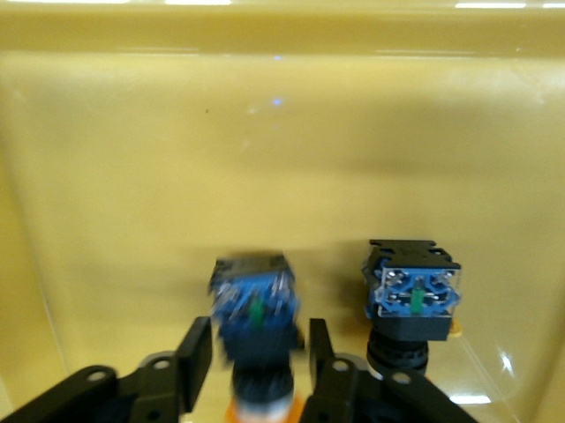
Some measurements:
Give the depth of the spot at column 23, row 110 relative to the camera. It's about 5.8 inches away.
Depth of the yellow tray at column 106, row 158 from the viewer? It's roughly 6.1 inches from the lens.
